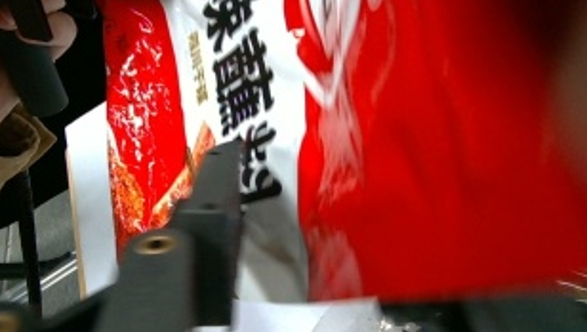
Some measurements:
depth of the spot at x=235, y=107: 0.13 metres
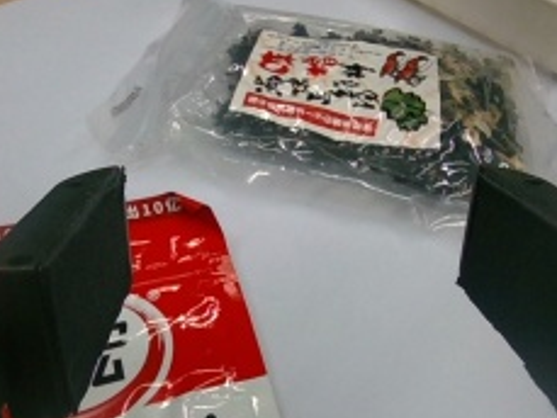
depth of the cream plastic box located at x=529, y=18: 0.38 metres
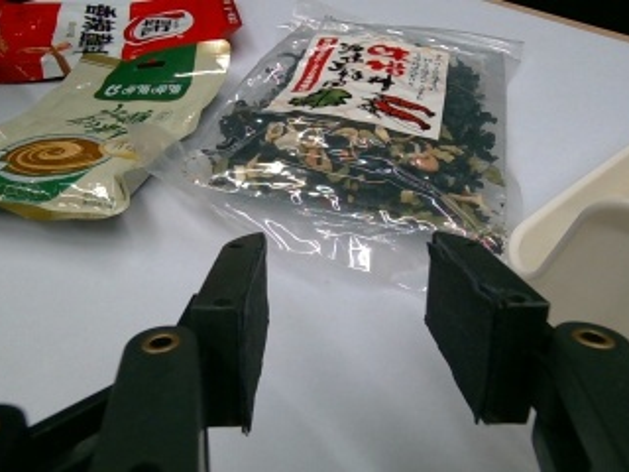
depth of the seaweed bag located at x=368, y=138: 0.22 metres
